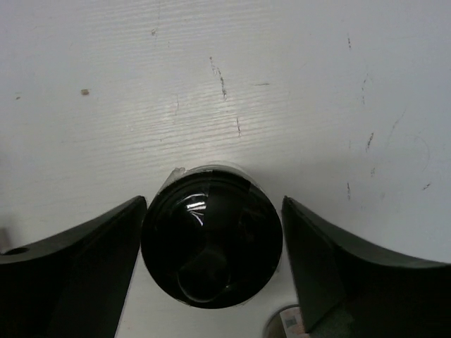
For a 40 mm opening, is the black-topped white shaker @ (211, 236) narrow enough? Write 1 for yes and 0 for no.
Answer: 0
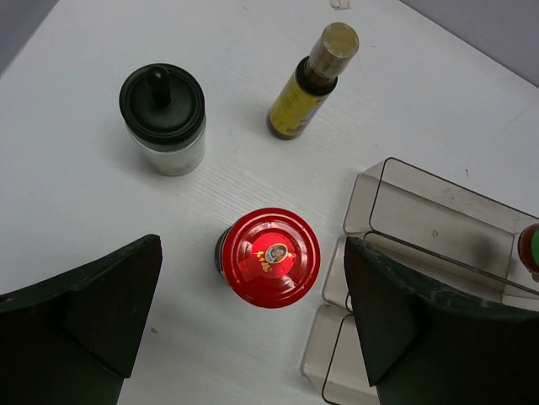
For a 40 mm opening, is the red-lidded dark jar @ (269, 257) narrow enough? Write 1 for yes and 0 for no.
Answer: 0
